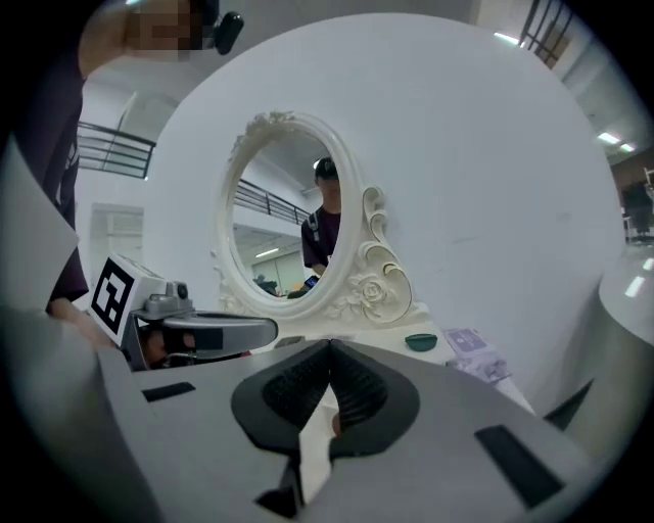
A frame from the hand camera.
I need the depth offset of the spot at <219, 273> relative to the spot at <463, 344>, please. 12.0 inches.
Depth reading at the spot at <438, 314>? 12.4 inches.
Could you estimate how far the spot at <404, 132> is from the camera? 12.1 inches.
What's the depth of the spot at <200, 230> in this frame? 22.7 inches.
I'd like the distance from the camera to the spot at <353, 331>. 14.1 inches.
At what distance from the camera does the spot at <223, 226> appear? 20.4 inches.
